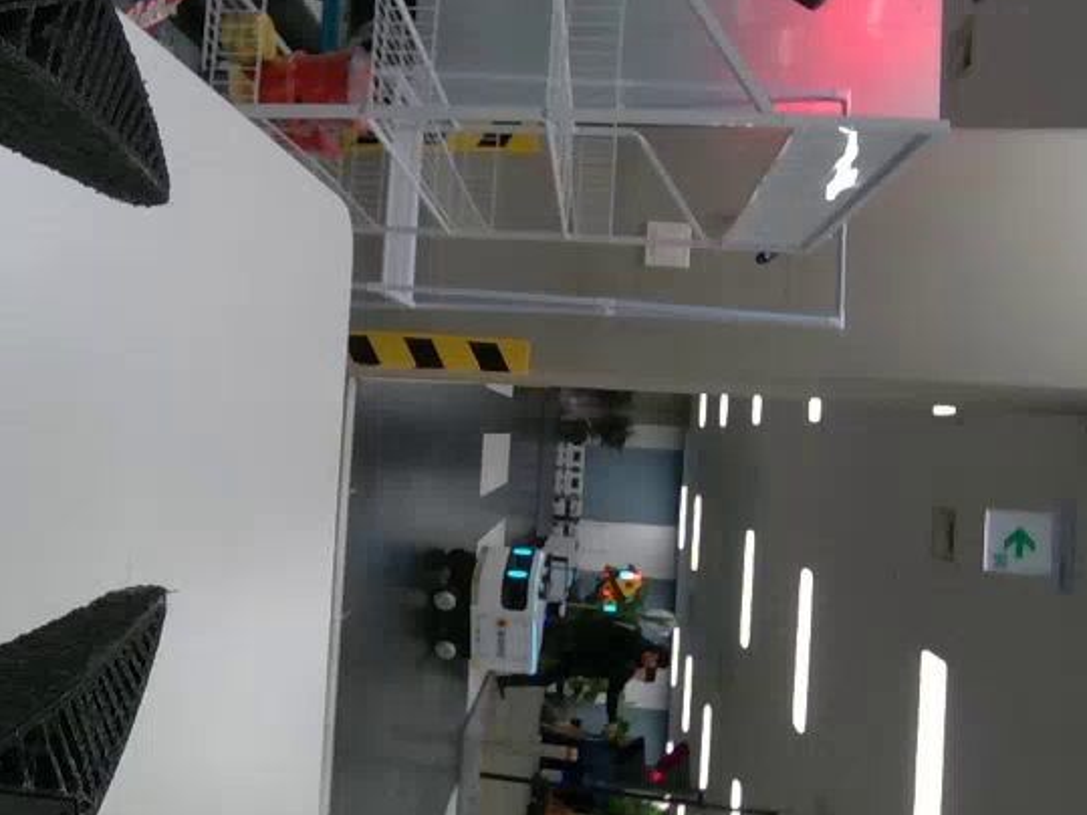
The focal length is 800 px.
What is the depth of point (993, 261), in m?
2.025
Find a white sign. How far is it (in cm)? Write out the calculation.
Pixel: (1019, 547)
Edge pixels: (986, 541), (1056, 544)
Size in pixels = sqrt((1056 - 986)^2 + (544 - 541)^2) = 70 px
True size ≈ 24.2 cm
Distance = focal length * true size / size in pixels = 800 * 24.2 / 70 = 276.6 cm
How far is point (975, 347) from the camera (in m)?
2.022
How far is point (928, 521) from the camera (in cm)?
401.7
